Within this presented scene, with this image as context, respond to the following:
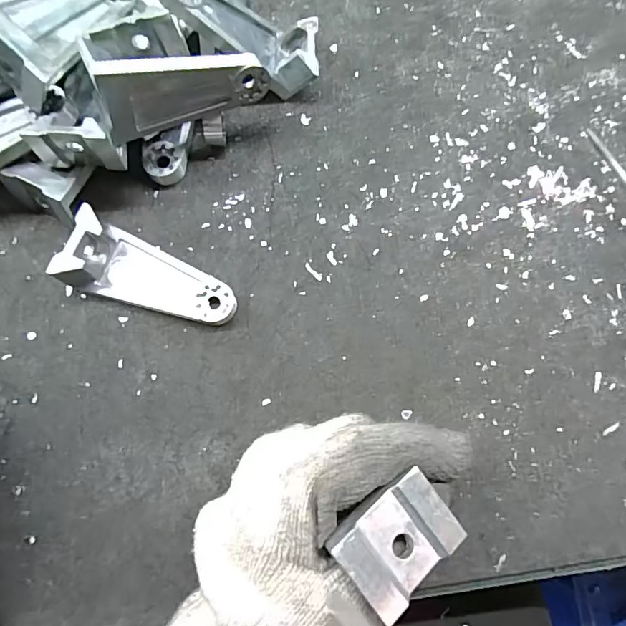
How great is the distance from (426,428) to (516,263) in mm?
145

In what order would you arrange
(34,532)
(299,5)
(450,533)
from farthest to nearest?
(299,5) → (34,532) → (450,533)

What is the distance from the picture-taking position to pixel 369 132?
305 millimetres

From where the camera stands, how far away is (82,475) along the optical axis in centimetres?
25.3

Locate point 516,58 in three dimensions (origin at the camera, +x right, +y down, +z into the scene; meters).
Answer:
(0.141, -0.176, 0.320)

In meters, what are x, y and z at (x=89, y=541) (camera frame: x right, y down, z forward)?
(-0.118, 0.121, 0.245)

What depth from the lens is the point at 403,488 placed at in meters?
0.172

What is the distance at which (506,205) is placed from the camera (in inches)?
11.62

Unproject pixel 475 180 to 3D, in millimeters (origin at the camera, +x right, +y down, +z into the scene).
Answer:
(105, -86, 299)

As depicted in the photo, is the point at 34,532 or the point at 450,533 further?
the point at 34,532

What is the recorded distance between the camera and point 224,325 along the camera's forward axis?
0.274m

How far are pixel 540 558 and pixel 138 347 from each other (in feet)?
0.827

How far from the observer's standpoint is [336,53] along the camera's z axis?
0.319 meters

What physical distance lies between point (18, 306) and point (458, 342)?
26.2 centimetres

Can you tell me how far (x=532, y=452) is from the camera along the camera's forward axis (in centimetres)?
26.1

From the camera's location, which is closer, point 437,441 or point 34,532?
point 437,441

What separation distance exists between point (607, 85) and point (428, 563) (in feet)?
1.080

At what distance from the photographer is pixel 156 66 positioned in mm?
240

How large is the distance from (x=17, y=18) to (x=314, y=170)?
172mm

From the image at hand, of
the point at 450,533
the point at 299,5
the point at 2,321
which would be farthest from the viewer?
the point at 299,5

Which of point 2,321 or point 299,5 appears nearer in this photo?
point 2,321

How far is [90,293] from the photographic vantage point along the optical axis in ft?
0.898

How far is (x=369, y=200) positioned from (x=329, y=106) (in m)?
0.073
